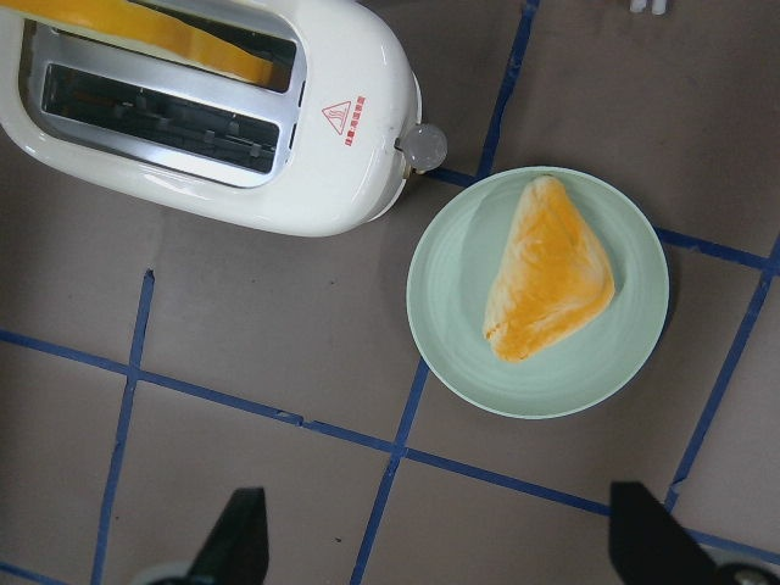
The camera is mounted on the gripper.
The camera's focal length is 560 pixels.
- How far do I need to slide sideways to line up with the toaster at (307,155)?
- Left by 57 mm.
- how much up/down does the arm need to go, in the end effector's frame, to face the toaster at (307,155) straight on
- Up by 117 mm.
- how far do the fingers have to go forward to get to the toaster at (307,155)
- About 145 mm.
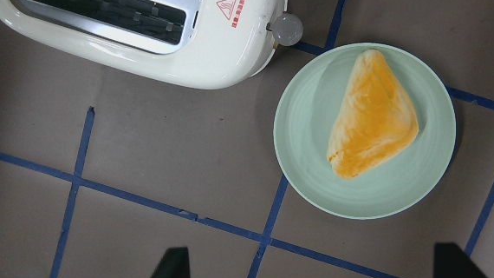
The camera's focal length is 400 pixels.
- How far do I need to slide sideways to line up with the toaster at (201,33)?
- Left by 70 mm.
- how much up/down does the arm need to go, in the end effector's frame, to face the toaster at (201,33) straight on
- Up by 101 mm.
- how far do the fingers have to go forward to get to the toaster at (201,33)
- About 150 mm.
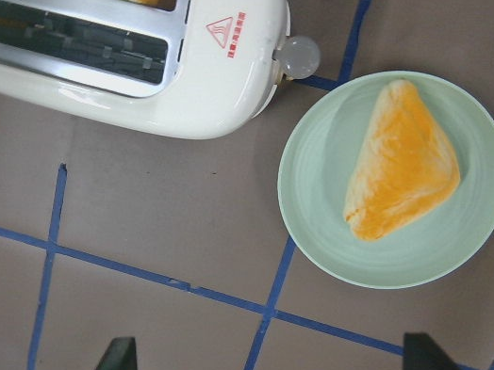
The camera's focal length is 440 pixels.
- How far do I need to slide sideways to line up with the toaster at (186,64)?
- Left by 40 mm.
- how much up/down does the arm need to go, in the end effector's frame, to face the toaster at (186,64) straight on
- Up by 121 mm.
- how far do the fingers have to go forward to get to the toaster at (186,64)
- About 104 mm.
